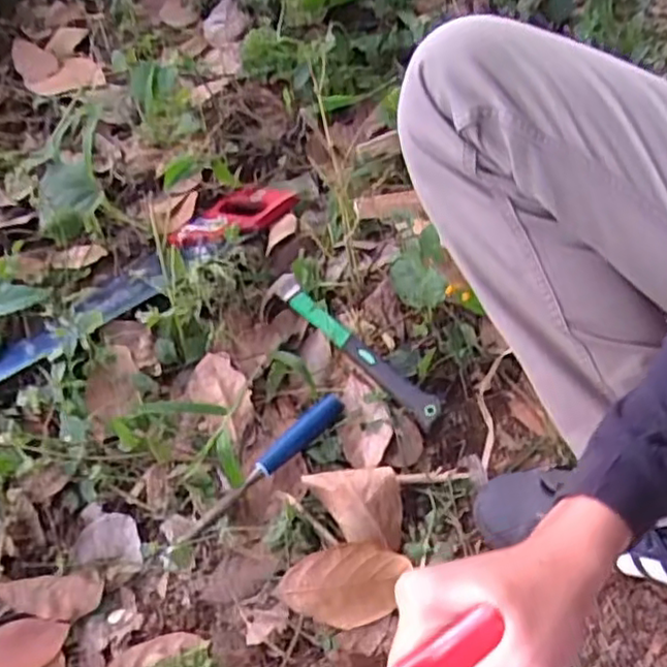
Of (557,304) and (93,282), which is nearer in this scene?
(557,304)

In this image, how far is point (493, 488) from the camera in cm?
66.0

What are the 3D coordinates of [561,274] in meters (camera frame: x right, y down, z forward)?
(0.163, -0.042, 0.492)

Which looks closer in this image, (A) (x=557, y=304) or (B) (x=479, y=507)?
(A) (x=557, y=304)

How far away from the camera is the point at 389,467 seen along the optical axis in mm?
669

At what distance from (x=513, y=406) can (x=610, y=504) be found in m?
0.396

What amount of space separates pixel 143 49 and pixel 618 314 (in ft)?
2.828

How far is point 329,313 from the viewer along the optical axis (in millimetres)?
763

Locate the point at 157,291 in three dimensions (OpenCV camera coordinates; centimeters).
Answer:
(-19.0, -4.3, 78.7)

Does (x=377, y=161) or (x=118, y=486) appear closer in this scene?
(x=118, y=486)

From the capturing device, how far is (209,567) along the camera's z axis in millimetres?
670

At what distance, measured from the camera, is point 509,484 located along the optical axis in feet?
2.170

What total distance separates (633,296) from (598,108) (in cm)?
13.2

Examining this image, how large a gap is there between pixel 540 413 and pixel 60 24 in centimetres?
97.8

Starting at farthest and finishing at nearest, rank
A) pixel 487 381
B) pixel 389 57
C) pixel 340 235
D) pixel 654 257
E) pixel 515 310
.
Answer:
pixel 389 57
pixel 340 235
pixel 487 381
pixel 515 310
pixel 654 257

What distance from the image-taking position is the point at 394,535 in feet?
2.108

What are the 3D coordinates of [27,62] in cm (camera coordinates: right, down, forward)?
(-46.2, -40.9, 114.5)

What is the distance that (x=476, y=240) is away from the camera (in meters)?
0.521

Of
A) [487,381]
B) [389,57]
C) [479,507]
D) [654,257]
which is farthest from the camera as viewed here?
[389,57]

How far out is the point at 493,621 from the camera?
0.293 meters

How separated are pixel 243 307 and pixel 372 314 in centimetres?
14.6

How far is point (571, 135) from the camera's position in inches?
17.90

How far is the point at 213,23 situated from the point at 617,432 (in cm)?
97.4
